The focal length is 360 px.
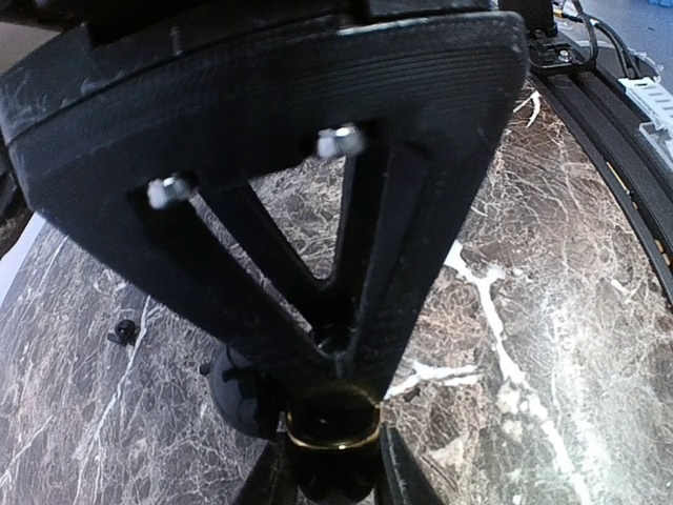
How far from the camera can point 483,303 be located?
16.7cm

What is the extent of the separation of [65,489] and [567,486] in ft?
0.991

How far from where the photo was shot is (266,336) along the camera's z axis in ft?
0.194

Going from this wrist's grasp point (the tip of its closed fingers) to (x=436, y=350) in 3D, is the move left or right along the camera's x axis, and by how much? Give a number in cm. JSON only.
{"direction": "right", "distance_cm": 4.9}

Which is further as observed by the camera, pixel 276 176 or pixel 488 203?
pixel 276 176

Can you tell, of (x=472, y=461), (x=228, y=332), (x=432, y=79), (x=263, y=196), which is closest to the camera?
(x=432, y=79)

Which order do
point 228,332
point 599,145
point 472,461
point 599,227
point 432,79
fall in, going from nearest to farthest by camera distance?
point 432,79 → point 228,332 → point 472,461 → point 599,227 → point 599,145

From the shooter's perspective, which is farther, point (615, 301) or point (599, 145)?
point (599, 145)

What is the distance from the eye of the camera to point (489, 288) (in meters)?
0.170

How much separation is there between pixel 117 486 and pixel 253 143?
23.8cm

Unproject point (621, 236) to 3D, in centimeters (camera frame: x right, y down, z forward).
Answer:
(16.4, -1.0, 15.4)

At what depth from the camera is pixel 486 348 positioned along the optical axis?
0.153m

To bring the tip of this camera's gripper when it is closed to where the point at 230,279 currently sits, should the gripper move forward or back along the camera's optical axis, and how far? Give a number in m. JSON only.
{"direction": "back", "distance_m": 0.040}

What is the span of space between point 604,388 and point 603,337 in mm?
25

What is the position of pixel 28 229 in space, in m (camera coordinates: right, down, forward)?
(-0.510, -0.041, 0.467)

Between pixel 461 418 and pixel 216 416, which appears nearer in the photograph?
pixel 461 418

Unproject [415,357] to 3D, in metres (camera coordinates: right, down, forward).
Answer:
(0.042, 0.049, 0.163)

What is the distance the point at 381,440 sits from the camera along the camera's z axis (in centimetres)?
8.1

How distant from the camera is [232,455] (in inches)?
6.33

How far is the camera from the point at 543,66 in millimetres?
253

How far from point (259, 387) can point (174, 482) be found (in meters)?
0.143

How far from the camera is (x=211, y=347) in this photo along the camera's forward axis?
20.8cm

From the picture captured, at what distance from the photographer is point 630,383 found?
11.4 centimetres

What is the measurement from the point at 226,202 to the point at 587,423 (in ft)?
0.533

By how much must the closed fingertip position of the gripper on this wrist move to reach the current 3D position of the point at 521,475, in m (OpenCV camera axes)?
(0.076, 0.036, 0.021)

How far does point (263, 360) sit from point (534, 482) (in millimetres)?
129

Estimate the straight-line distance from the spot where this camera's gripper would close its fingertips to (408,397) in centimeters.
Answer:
7.0
